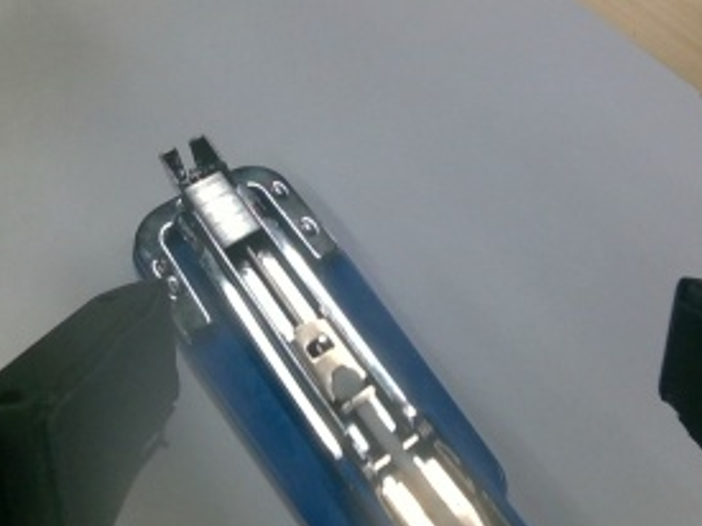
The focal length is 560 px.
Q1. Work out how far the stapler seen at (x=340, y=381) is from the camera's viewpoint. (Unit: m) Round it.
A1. It's about 0.13 m away.

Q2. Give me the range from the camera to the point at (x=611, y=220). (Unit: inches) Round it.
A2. That's 8 in.

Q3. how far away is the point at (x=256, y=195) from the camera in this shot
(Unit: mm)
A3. Approximately 177 mm.

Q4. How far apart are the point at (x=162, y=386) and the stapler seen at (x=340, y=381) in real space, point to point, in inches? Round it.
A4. It comes to 2 in.

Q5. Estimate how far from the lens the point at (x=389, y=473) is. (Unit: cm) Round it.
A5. Roughly 12 cm.

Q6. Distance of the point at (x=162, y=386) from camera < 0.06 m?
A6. No

